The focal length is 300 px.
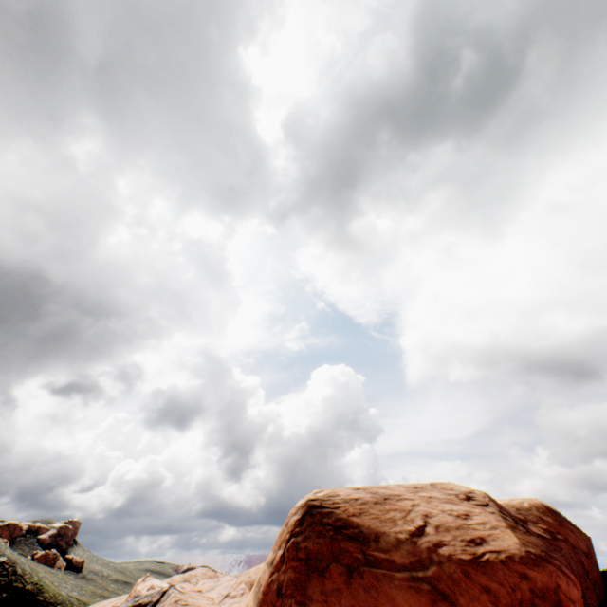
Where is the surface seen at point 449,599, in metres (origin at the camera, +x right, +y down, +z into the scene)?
(3.95, 8.03, 8.23)

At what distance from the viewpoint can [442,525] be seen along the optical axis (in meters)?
10.6

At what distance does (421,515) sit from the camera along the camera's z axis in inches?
438

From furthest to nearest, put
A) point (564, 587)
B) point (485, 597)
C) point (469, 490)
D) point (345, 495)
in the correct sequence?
point (469, 490) → point (345, 495) → point (564, 587) → point (485, 597)

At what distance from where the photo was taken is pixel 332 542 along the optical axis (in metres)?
9.88

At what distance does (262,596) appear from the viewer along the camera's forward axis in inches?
398

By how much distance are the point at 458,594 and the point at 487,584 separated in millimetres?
931

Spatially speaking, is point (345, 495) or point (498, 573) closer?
point (498, 573)

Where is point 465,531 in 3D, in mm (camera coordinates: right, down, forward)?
(5495, 7750, 10312)

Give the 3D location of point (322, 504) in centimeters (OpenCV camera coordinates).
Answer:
(72, 742, 1123)

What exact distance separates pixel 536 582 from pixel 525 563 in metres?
0.50

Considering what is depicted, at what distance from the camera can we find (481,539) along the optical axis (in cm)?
997

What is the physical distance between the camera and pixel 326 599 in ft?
28.9

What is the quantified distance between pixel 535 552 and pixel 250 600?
956 cm

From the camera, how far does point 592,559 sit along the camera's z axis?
15930 millimetres

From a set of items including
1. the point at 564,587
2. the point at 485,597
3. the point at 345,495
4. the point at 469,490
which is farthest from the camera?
the point at 469,490

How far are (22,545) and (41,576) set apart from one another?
6771 centimetres

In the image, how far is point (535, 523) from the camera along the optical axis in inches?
617

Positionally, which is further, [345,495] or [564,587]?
[345,495]

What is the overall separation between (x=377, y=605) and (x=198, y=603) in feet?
49.4

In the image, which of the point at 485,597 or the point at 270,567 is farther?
the point at 270,567

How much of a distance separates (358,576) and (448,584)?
247 centimetres

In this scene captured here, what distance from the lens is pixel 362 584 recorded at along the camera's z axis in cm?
870
